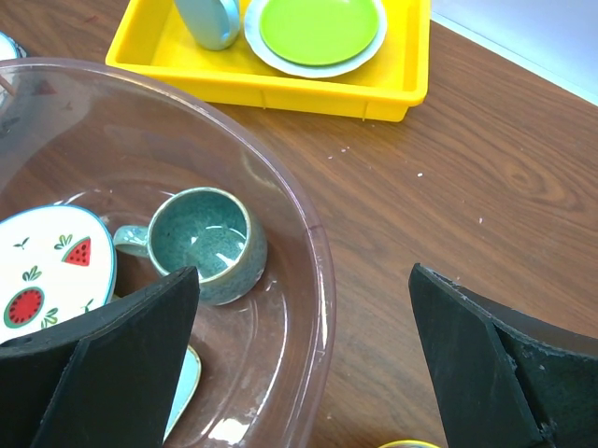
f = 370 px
As viewed by the camera, the mug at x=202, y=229 sits, relative to the gripper fingers, on the left.
In image terms, the vertical direction the plate at x=306, y=32 must move to reach the mug is down.
direction to move the mug to reach the plate at x=306, y=32, left or right: right
